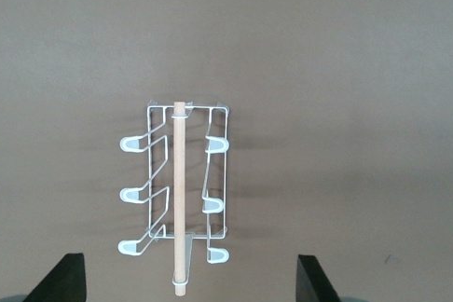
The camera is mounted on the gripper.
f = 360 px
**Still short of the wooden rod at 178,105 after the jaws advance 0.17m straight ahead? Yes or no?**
Yes

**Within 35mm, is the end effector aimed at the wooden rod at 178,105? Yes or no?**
No

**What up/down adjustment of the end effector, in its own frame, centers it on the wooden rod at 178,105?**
0.079m up

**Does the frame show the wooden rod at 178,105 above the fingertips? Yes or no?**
Yes

